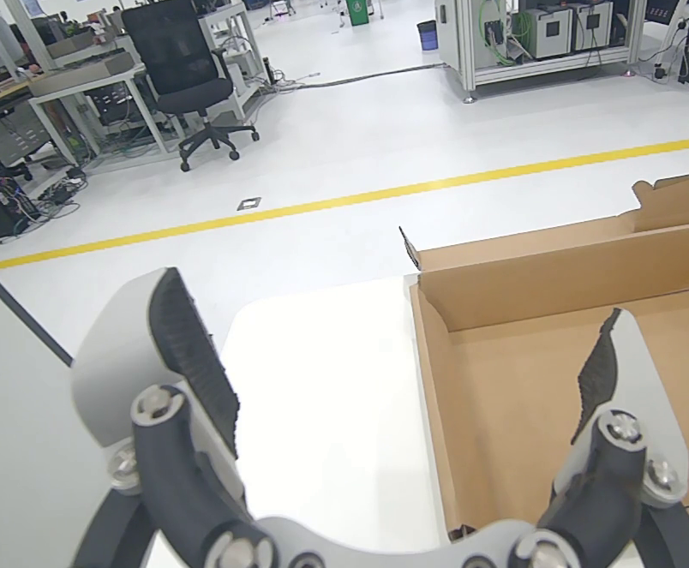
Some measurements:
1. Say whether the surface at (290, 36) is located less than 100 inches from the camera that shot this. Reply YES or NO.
NO
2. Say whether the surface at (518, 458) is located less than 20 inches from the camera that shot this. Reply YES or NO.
YES
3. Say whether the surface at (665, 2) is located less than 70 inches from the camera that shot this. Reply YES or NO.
NO
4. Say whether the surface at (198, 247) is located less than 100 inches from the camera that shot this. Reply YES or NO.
YES
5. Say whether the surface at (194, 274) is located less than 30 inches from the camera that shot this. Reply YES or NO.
NO
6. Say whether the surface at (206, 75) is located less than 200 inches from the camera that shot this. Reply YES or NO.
YES
